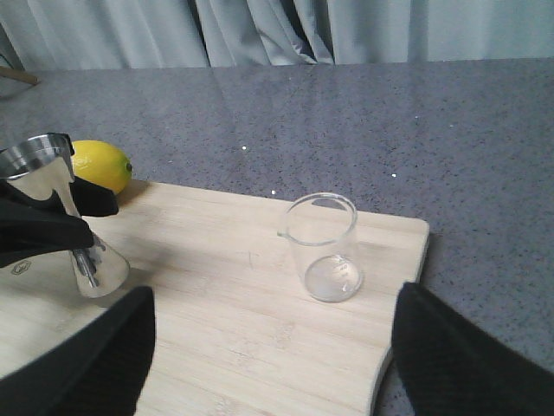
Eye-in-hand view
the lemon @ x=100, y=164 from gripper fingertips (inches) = 13.5
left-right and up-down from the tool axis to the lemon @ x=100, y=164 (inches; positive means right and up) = -6.6, -1.6
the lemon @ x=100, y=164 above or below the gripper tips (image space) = above
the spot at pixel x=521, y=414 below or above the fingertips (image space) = below
